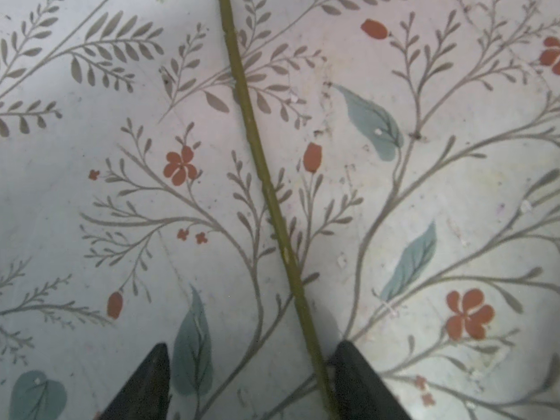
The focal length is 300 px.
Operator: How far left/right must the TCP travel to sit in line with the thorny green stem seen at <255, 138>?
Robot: 0.3 centimeters right
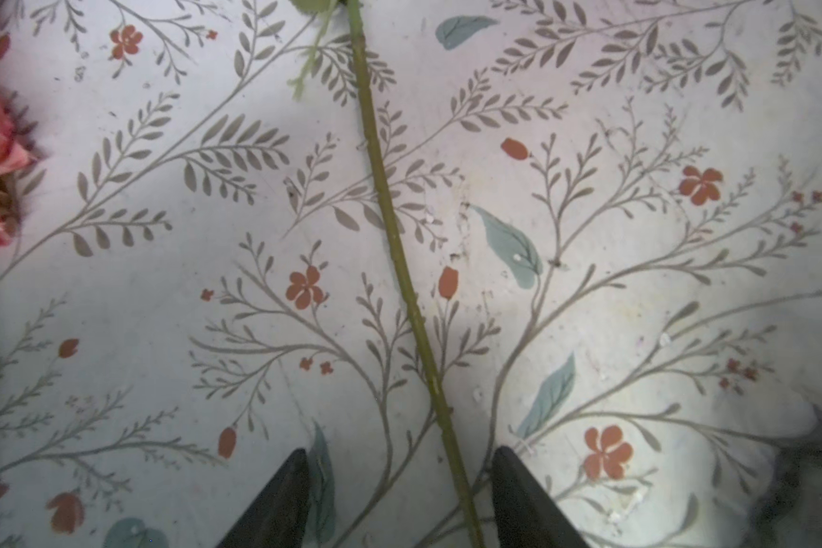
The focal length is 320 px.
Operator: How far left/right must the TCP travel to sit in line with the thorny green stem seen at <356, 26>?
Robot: 1.4 centimeters left
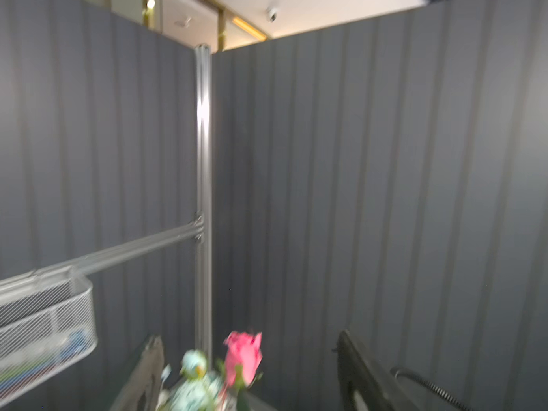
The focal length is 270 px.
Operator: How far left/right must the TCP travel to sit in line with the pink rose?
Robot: 0.3 centimeters left
